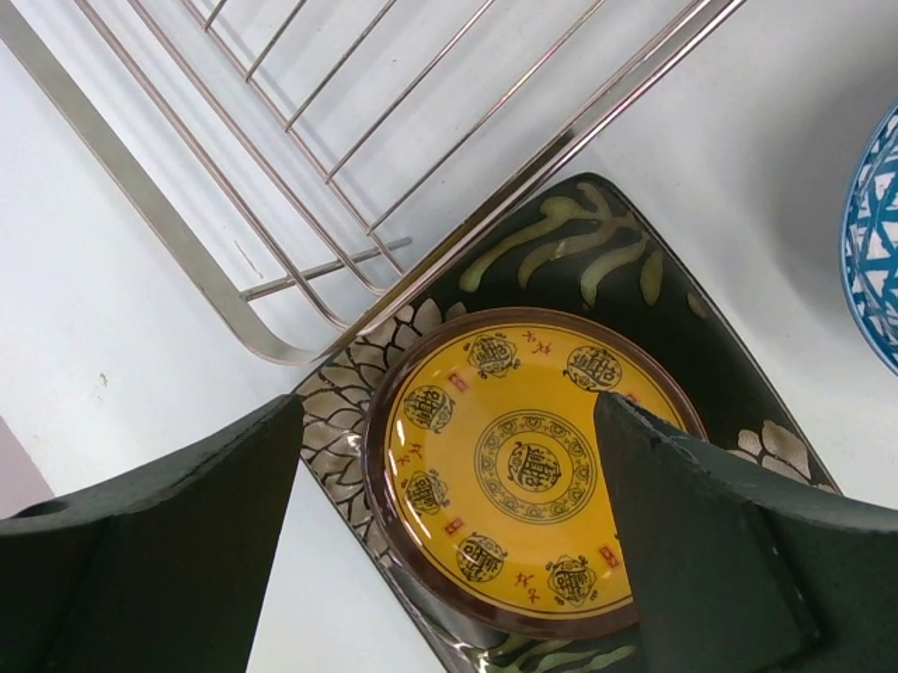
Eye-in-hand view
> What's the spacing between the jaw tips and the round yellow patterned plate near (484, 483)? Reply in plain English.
About 11.4 cm.
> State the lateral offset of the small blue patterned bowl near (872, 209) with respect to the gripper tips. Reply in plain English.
12.9 cm to the right or so.
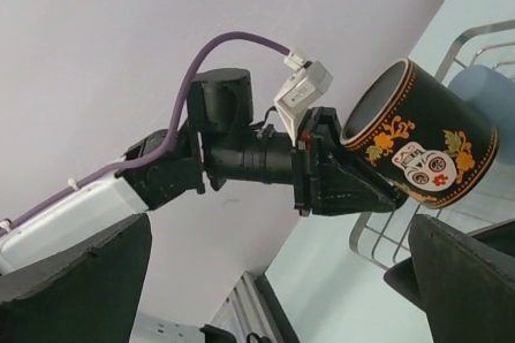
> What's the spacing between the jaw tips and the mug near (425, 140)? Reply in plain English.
About 28.3 cm.
